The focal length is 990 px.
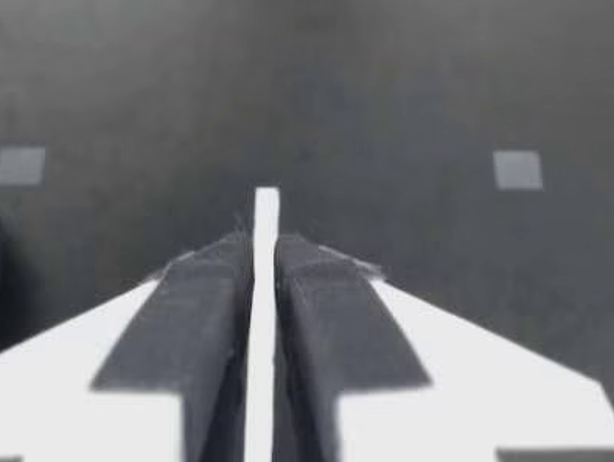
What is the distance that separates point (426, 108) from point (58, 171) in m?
0.163

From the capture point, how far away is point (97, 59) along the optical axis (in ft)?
1.479

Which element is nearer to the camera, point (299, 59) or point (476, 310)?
point (476, 310)

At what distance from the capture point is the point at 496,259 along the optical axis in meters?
0.403

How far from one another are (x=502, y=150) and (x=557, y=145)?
2.4 cm

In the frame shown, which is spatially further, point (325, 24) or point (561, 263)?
point (325, 24)

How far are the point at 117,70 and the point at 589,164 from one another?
0.212 metres

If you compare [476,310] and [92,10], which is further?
[92,10]

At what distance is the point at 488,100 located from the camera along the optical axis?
0.443 metres

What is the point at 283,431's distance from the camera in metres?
0.360

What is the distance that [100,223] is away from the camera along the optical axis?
0.407 m

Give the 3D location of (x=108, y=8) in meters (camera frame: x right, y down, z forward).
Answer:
(-0.094, -0.106, 0.466)

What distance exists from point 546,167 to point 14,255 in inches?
8.86

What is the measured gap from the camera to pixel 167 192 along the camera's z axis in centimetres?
41.6

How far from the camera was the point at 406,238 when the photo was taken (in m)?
0.407

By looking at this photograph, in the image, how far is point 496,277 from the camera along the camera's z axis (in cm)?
39.9

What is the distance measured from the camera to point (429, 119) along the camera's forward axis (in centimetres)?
43.7

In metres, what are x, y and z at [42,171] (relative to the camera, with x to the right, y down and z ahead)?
(-0.113, -0.025, 0.419)

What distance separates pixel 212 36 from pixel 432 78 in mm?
104

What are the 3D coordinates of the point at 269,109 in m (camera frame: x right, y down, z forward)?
(-0.017, -0.054, 0.438)

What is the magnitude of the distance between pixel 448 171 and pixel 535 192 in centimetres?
3.7
